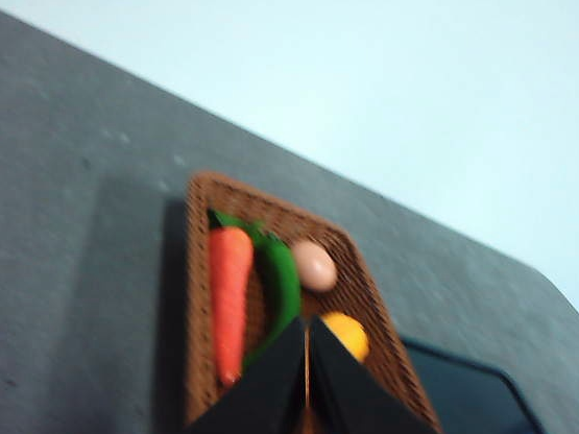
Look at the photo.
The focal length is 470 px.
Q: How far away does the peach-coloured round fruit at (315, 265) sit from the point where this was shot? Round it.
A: 47 centimeters
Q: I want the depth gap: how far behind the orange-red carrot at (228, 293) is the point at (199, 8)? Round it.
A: 30 centimeters
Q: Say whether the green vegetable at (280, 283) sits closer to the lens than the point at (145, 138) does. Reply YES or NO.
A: YES
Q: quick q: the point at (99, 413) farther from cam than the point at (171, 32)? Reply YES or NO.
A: NO
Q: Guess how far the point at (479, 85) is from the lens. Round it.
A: 81 centimeters
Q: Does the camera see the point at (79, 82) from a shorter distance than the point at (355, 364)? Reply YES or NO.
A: NO
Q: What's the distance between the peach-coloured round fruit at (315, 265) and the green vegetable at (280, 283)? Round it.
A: 6 centimeters
